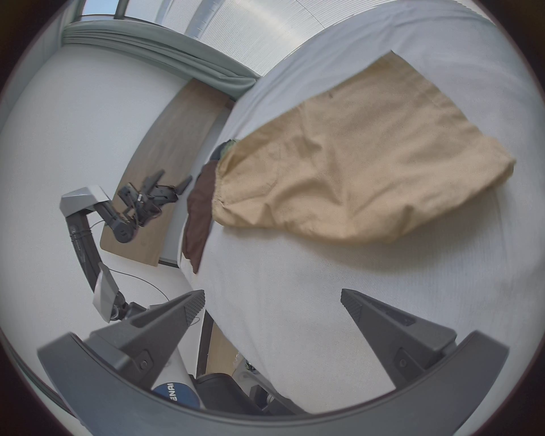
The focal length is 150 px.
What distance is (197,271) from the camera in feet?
1.47

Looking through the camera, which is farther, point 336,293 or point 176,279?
point 176,279

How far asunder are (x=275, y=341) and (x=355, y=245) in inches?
6.22

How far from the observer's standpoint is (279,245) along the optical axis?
8.35 inches

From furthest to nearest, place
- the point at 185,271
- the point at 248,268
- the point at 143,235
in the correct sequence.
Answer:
1. the point at 143,235
2. the point at 185,271
3. the point at 248,268

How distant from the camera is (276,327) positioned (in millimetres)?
166

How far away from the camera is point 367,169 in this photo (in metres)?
0.14

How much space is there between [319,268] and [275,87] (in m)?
0.69

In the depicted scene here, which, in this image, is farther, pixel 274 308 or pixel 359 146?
pixel 274 308

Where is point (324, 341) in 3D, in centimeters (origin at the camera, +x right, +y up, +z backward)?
(5.4, -12.6, -11.9)

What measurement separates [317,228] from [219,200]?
0.27 m

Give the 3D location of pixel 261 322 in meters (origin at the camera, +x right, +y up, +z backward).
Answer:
(-0.015, -0.152, -0.186)

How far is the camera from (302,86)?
32.0 cm

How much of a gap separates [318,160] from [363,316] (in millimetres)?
172

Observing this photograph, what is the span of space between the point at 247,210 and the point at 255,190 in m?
0.04

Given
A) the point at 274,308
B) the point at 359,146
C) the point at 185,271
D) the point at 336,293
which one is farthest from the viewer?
the point at 185,271

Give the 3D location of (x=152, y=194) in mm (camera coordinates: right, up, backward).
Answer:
(-297, 59, -302)

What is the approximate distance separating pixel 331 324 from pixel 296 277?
6.8cm

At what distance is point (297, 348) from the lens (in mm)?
135

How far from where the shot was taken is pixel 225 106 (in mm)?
1084

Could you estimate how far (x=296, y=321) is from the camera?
5.93 inches

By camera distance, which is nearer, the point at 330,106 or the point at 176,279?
the point at 330,106

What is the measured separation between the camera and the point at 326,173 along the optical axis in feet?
0.54
